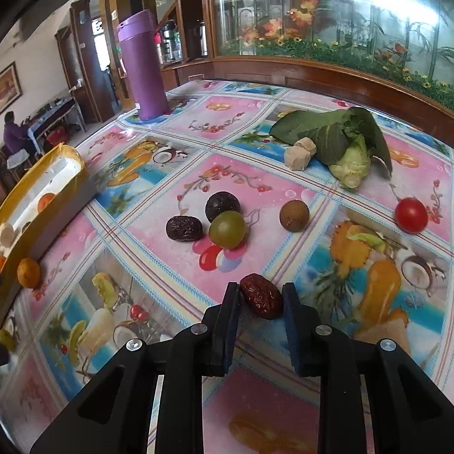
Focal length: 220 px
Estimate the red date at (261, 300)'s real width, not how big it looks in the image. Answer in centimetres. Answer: approx. 2.0 centimetres
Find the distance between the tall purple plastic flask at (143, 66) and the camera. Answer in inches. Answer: approx. 9.5 inches
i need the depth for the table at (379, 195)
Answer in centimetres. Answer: approx. 18.3 centimetres
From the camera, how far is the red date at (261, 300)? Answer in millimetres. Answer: approx. 115 millimetres
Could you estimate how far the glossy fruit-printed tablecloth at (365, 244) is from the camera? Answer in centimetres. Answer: approx. 15.1 centimetres
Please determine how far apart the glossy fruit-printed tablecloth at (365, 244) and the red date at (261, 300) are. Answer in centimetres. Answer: approx. 9.3 centimetres
